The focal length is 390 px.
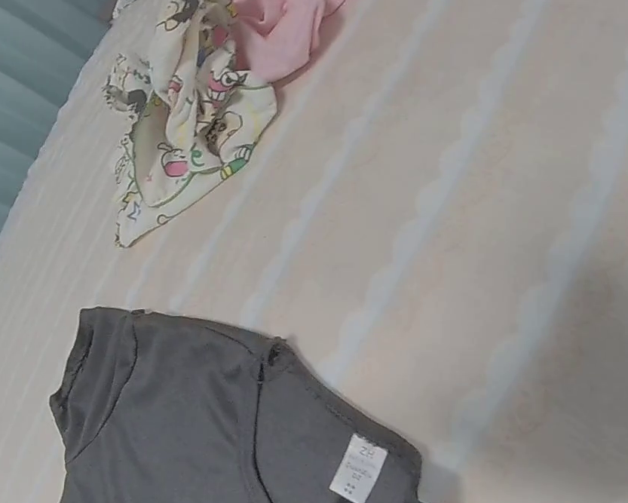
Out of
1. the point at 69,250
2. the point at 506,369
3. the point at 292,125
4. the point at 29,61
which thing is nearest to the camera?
the point at 506,369

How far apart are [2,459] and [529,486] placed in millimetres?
644

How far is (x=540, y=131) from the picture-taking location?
0.213m

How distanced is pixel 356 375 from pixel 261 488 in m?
0.087

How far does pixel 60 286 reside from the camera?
0.482m

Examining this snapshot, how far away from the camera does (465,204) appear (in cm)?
21.8

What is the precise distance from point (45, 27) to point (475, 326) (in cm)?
164.2

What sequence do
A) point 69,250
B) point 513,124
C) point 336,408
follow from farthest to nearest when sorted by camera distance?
point 69,250 > point 513,124 > point 336,408

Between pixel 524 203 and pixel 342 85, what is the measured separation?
17.6cm

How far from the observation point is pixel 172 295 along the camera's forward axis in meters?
0.316

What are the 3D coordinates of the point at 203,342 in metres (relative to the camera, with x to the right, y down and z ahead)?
(-0.076, 0.062, 0.261)

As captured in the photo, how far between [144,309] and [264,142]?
182 millimetres

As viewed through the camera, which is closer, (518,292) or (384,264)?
(518,292)

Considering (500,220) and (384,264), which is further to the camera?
(384,264)

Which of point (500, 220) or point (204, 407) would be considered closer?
point (500, 220)

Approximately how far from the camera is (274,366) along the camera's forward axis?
227 millimetres

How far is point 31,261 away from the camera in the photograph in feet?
2.056

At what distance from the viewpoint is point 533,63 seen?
23.5 centimetres

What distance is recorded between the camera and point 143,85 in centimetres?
33.1

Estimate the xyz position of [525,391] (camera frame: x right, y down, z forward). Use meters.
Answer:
(0.096, 0.056, 0.159)

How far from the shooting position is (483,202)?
213 mm

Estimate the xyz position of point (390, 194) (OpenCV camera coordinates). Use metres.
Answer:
(0.046, -0.035, 0.246)

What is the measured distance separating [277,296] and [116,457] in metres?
0.193
